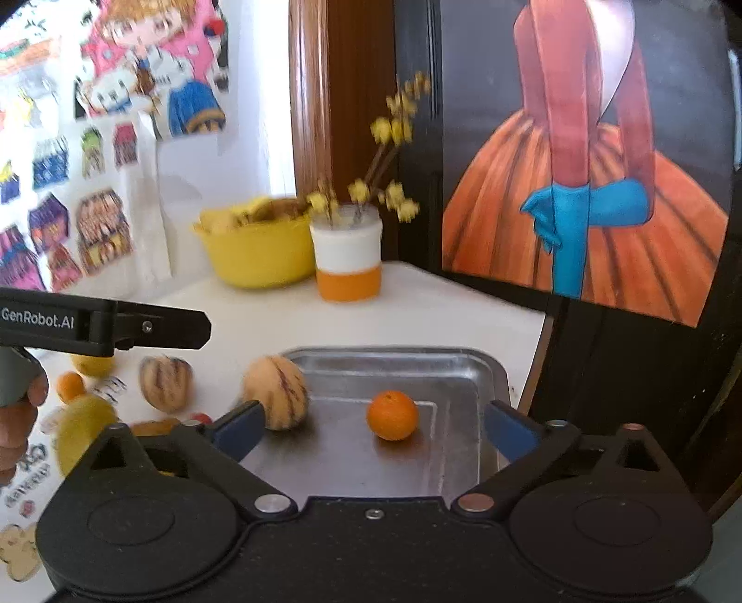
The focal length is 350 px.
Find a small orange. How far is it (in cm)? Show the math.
Position in the image: (392, 414)
Edge pixels: (366, 416), (418, 416)
Size in pixels = 418 - 366 = 52 px
Actual size ≈ 3.4 cm
Distance from the camera = focal length · actual size / size in pixels = 350 · 3.4 / 52 = 22.9 cm
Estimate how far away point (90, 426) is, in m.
0.17
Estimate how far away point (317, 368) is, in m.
0.29
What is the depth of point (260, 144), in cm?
52.3
